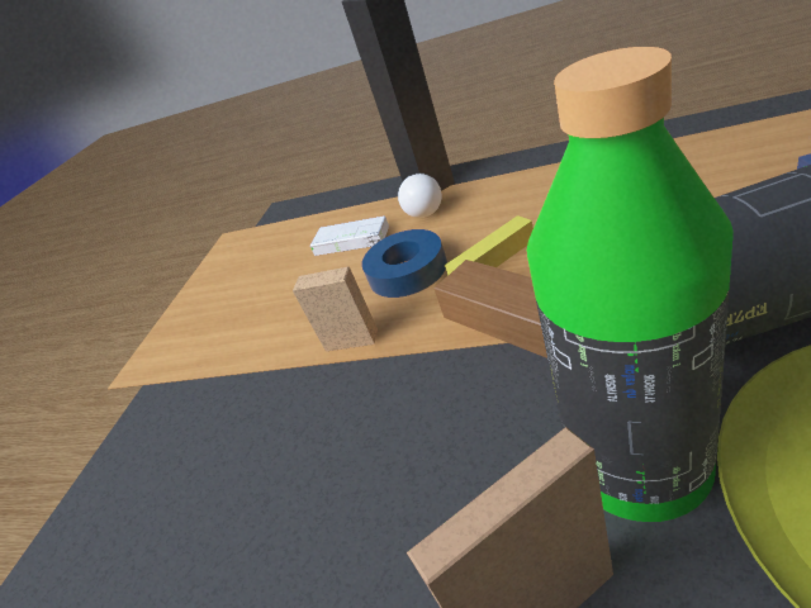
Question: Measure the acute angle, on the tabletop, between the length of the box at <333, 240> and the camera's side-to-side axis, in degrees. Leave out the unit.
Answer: 11

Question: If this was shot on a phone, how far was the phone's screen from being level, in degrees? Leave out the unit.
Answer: 54

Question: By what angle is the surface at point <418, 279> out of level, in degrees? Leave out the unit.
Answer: 90

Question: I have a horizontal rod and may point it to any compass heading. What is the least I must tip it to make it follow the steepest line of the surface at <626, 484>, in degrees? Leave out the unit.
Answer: 90

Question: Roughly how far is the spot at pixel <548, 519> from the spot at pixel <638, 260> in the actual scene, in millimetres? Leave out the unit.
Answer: 87

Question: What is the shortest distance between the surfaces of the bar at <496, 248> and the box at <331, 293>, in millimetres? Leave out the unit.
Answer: 67

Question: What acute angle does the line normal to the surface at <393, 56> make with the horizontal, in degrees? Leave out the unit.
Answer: 0

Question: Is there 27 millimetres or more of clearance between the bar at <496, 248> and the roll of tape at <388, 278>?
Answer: No.

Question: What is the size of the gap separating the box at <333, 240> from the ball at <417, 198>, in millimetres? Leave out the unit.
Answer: 17

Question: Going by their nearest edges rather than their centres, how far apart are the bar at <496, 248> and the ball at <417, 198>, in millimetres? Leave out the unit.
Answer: 87

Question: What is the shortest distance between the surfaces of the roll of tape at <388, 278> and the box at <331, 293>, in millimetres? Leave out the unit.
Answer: 37

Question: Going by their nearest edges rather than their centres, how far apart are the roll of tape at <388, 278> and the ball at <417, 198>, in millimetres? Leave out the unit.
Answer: 36

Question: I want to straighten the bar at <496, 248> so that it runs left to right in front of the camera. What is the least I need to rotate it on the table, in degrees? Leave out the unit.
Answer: 35

